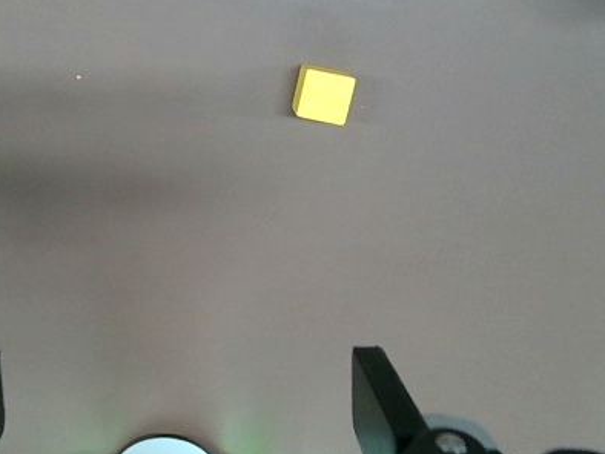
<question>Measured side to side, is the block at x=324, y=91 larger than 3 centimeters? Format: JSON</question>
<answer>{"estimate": true}</answer>
